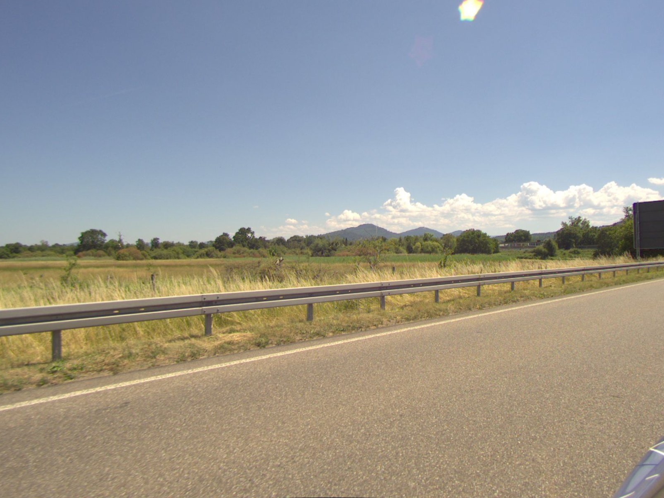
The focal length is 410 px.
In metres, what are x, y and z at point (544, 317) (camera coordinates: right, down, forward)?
(4.46, 1.38, 8.64)

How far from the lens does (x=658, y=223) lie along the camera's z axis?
31.3 meters

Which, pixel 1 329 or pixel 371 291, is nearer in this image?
pixel 1 329

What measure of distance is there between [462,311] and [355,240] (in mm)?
15989

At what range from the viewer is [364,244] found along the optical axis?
83.7ft

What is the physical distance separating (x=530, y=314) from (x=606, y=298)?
4466 mm

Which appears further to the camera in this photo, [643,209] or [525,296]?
[643,209]

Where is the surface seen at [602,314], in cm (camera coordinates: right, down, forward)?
(585, 137, 891)

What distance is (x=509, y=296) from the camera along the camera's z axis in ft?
37.5

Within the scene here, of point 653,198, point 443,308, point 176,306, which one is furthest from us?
point 653,198

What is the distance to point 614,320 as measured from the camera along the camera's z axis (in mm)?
8268

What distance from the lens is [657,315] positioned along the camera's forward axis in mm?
8859

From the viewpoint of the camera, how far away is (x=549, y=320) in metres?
8.34

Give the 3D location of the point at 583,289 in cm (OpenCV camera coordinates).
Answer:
(866, 132, 1417)

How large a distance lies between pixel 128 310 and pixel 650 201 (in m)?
38.0

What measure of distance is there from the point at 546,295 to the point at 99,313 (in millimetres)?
11679

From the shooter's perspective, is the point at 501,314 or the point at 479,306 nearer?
the point at 501,314

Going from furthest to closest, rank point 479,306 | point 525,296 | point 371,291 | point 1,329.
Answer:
point 525,296 → point 479,306 → point 371,291 → point 1,329

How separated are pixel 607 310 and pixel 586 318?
5.42 feet

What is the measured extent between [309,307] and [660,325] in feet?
22.8

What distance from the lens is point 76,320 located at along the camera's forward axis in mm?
5209

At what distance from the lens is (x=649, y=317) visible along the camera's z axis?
880cm

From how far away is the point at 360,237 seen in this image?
25.4 meters
